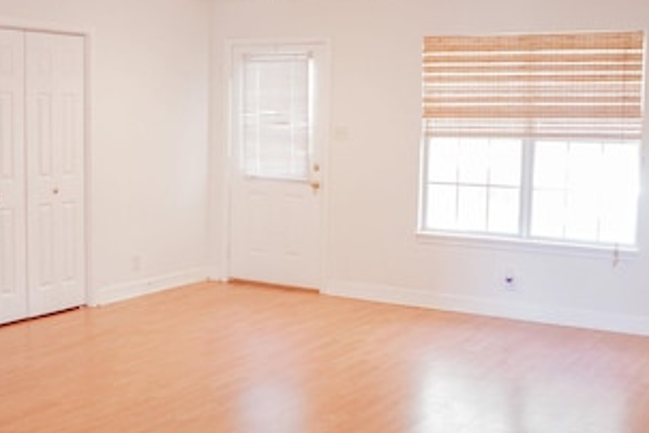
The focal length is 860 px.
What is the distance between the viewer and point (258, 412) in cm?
439

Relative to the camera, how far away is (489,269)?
263 inches

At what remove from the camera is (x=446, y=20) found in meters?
6.63

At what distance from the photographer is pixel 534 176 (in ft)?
21.6

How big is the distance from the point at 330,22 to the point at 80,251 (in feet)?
8.97

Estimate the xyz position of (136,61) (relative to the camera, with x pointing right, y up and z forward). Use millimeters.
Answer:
(-1519, 1253, 6755)

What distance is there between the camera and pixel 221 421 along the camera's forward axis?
4243mm

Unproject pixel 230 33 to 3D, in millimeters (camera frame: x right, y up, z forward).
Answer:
(-830, 1611, 7448)

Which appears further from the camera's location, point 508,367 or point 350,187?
point 350,187

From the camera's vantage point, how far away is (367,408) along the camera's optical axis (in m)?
4.53

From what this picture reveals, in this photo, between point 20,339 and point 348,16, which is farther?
point 348,16

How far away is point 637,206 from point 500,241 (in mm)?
965

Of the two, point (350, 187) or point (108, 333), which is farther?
point (350, 187)

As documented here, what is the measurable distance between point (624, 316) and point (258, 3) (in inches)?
148

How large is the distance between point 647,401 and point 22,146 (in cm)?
421

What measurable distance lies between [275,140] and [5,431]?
4.01 metres

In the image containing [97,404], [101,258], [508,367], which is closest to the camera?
[97,404]

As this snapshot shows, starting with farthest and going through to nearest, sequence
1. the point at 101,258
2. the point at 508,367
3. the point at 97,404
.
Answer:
1. the point at 101,258
2. the point at 508,367
3. the point at 97,404

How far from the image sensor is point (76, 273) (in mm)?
6402

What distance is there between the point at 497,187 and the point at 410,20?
4.75 feet

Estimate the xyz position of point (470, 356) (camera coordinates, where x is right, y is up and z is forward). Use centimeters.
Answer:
(89, -87, 557)

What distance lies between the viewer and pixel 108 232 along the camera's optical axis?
261 inches

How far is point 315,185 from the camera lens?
7254mm
